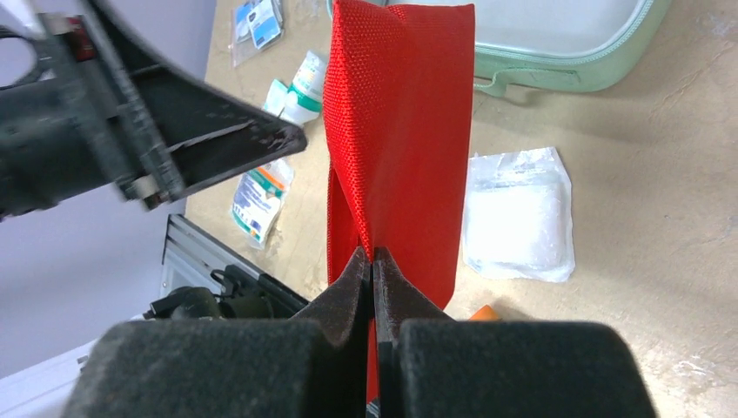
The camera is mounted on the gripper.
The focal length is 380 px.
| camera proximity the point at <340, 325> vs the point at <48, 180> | the point at <340, 325> |
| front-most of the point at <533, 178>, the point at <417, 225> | the point at <417, 225> |
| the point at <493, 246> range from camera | 33.3 cm |
